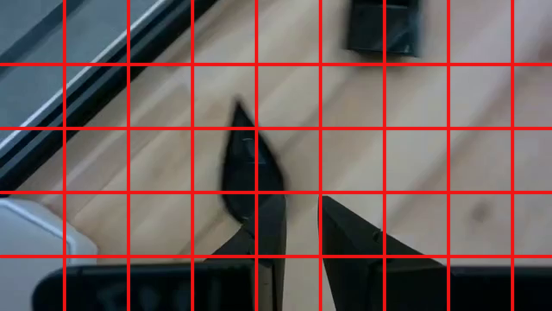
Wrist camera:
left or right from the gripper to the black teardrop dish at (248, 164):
left
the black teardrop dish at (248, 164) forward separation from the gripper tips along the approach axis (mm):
97
